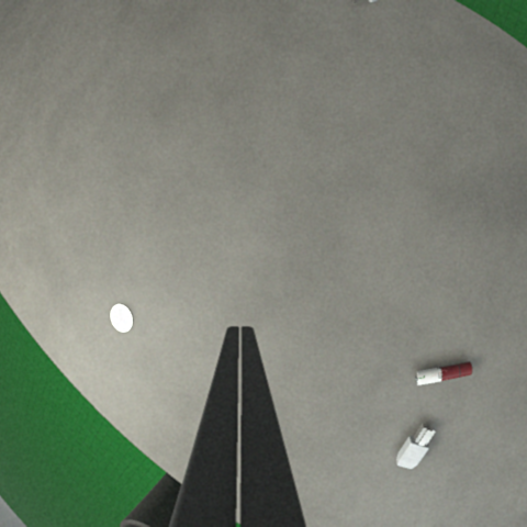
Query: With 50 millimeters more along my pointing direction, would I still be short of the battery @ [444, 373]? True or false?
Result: false
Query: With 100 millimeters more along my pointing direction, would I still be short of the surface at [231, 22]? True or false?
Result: true
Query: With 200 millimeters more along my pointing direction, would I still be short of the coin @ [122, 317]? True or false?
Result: false
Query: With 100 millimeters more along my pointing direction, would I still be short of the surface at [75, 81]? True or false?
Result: true
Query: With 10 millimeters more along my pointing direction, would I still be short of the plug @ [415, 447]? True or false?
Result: true
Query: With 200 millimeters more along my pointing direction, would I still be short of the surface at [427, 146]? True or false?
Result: false
